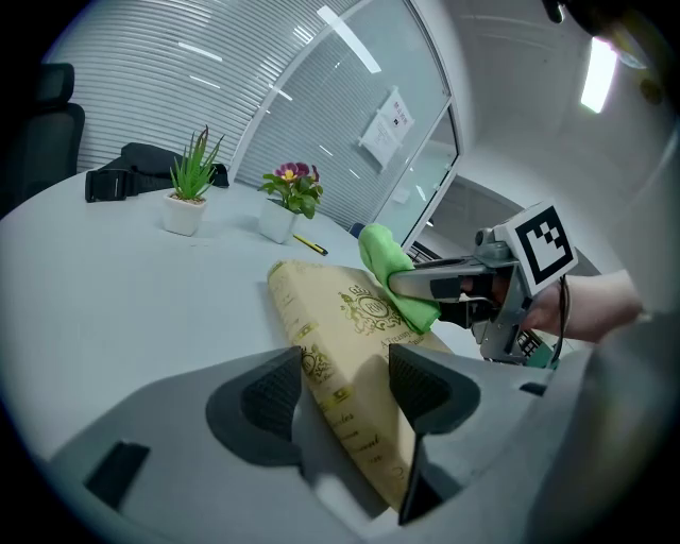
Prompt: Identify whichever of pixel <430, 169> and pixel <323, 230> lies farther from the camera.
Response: The more distant is pixel <430, 169>.

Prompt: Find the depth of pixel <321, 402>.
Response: It's about 0.083 m away.

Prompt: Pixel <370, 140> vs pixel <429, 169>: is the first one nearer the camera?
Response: yes

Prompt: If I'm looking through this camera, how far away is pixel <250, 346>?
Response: About 0.105 m from the camera.

